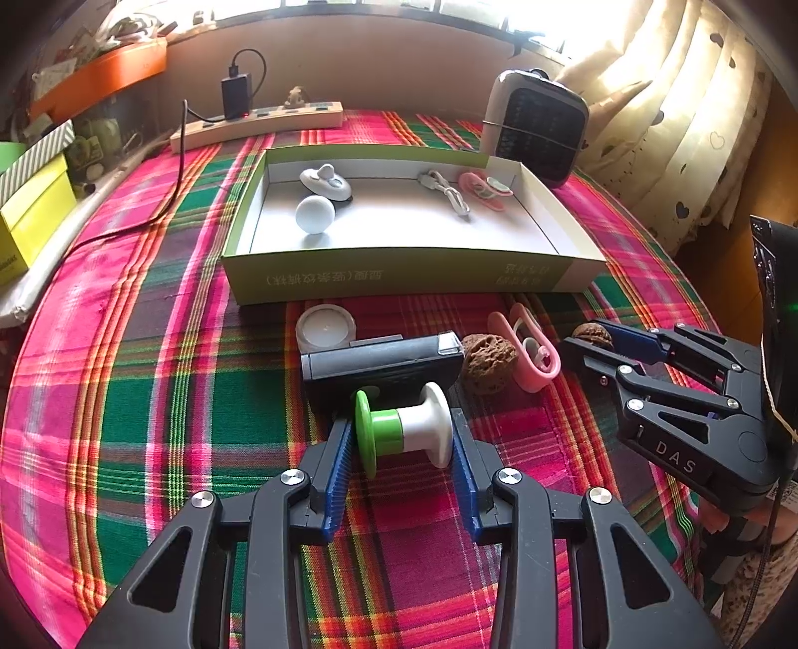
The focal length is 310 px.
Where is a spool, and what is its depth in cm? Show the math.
Pixel: (422, 427)
Opposite edges: (356, 435), (451, 422)
Apparent size = √((451 − 356)² + (435 − 422)²) = 96 px
True size ≈ 3.2 cm
Depth = focal length × true size / apparent size = 310 × 3.2 / 96 = 10.3 cm
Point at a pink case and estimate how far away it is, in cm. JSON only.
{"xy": [530, 377], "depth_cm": 13.8}
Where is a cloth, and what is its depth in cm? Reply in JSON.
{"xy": [150, 391], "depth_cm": 11.7}
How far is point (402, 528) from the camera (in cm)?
10.5
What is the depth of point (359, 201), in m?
0.22
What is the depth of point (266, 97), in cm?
39.6
